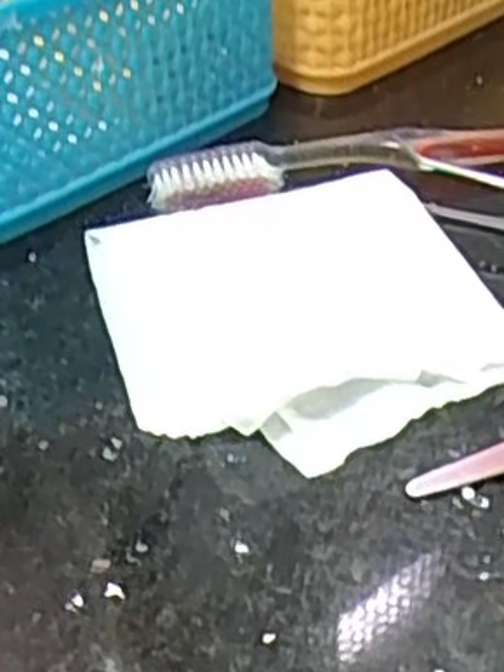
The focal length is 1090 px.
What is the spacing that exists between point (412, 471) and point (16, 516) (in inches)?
3.33

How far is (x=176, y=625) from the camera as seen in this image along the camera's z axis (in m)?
0.206

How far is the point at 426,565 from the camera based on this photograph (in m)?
0.215

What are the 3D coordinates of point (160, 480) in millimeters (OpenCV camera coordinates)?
(-20, 31, 237)

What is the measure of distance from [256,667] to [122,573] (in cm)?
3.5

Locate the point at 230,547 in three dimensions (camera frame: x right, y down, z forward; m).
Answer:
(-0.004, 0.043, 0.221)

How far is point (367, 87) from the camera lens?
0.375 meters

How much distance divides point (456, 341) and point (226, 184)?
0.078 metres

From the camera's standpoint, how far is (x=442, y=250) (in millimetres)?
298

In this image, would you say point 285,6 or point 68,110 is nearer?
point 68,110

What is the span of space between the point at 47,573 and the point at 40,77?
5.47 inches

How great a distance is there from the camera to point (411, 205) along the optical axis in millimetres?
309

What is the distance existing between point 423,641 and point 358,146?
172mm

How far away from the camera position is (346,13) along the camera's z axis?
35.6cm

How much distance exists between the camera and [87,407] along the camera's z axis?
10.09 inches

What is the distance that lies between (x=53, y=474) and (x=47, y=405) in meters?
0.023

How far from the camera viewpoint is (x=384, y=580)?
0.698 ft

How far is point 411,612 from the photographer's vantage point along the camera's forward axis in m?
0.206

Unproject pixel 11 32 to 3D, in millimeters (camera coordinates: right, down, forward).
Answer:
(-60, -75, 281)
